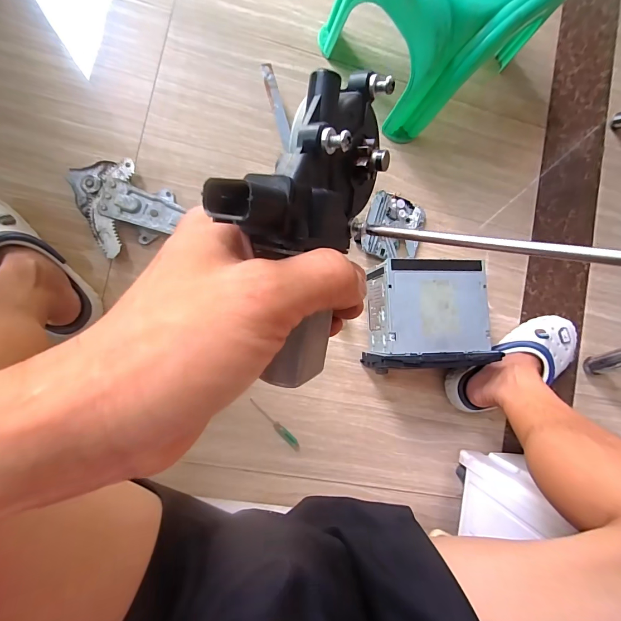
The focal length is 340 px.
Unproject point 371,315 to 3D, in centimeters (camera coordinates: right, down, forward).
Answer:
(10.9, 0.9, 62.4)

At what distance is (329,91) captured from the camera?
0.466 ft

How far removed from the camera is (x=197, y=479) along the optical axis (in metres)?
0.57

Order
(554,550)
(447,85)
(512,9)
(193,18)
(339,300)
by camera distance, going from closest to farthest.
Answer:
(339,300) → (554,550) → (512,9) → (447,85) → (193,18)

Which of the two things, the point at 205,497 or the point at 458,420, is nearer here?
the point at 205,497

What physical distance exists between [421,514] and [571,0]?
108.8 centimetres

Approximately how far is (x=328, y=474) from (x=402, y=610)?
1.049 ft

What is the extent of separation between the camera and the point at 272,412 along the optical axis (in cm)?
61.1

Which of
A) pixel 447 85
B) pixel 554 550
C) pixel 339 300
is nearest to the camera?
pixel 339 300

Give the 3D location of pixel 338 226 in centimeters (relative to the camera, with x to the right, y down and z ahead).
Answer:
(1.3, -3.9, 15.8)

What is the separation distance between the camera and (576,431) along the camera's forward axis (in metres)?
0.41

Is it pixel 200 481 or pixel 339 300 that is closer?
pixel 339 300

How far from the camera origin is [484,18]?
0.47m

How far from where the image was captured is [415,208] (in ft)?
2.15

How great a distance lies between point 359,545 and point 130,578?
24.8 cm

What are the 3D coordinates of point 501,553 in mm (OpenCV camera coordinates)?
(177, 225, 329)

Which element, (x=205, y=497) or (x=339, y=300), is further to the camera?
(x=205, y=497)

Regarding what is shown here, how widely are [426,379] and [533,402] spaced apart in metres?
0.21

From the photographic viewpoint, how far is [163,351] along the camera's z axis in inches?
3.86

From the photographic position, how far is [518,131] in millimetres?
703

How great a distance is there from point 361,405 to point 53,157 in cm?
69.1

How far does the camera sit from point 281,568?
310 millimetres

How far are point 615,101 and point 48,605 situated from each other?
1.13 metres
